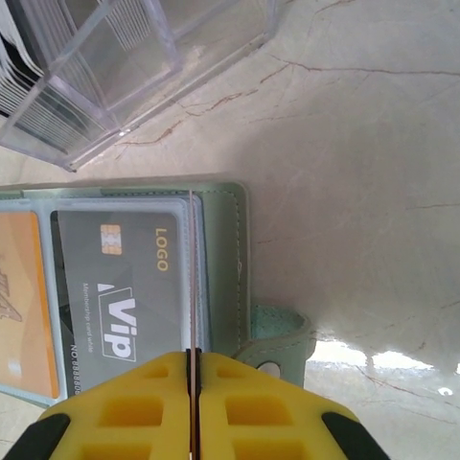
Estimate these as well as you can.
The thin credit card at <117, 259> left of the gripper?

yes

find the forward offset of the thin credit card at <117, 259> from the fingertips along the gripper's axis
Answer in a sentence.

Along the tool axis, the thin credit card at <117, 259> sits beyond the tool tip by 52 mm.

